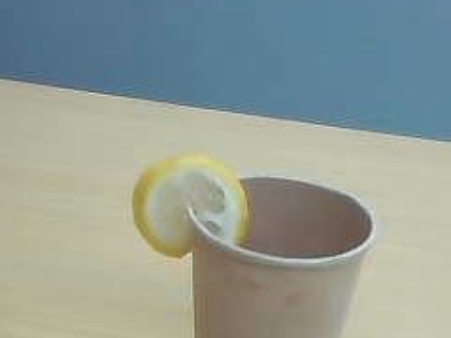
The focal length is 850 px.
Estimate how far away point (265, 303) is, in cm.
31.1
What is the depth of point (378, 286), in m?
0.485
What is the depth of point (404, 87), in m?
0.705
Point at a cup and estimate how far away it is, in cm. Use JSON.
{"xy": [268, 291], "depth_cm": 30.7}
